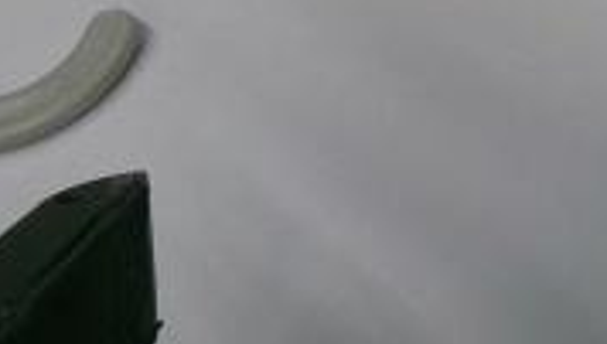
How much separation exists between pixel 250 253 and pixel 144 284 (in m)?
0.051

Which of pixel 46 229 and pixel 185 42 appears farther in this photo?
pixel 185 42

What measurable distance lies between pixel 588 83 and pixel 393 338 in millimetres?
64

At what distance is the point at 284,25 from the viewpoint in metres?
0.161

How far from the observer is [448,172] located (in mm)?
139

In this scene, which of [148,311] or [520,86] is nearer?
[148,311]

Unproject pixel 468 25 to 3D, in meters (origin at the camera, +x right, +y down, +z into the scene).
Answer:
(0.035, -0.031, 0.154)

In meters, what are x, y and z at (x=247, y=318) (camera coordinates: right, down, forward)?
(-0.009, 0.026, 0.132)

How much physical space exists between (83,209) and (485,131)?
8.6 cm

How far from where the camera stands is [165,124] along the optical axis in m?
0.154

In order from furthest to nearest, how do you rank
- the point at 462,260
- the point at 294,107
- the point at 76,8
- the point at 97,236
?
the point at 76,8, the point at 294,107, the point at 462,260, the point at 97,236

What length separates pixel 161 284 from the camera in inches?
5.43

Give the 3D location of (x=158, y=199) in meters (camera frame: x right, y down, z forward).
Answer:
(-0.027, 0.005, 0.146)

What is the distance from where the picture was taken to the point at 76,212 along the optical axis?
80 mm

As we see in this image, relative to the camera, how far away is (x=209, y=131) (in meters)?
0.152

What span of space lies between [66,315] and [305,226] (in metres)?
0.071

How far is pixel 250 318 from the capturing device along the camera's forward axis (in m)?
0.132

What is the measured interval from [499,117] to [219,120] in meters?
0.056

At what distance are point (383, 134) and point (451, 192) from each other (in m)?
0.018

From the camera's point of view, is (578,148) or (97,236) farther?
(578,148)

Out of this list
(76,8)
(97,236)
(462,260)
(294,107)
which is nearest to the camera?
(97,236)

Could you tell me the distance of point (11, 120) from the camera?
0.155 meters

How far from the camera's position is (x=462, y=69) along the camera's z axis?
0.489 feet
